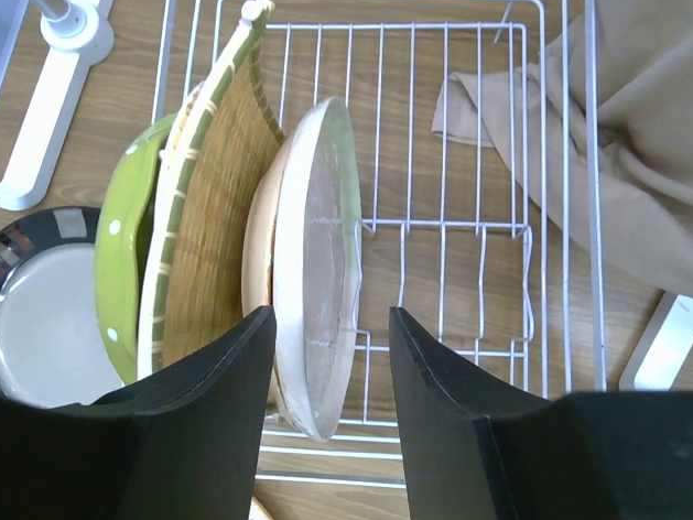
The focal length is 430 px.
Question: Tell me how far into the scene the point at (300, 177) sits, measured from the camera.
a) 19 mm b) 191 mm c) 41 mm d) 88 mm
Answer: b

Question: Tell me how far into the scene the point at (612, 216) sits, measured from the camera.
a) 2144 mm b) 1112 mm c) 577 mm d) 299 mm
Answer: d

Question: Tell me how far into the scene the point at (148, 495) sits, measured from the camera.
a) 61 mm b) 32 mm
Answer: a

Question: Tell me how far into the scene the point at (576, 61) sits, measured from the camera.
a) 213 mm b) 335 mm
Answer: b

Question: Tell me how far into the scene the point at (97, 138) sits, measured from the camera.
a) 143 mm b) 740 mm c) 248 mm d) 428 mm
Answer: d

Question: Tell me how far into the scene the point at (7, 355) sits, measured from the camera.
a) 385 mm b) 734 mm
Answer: a

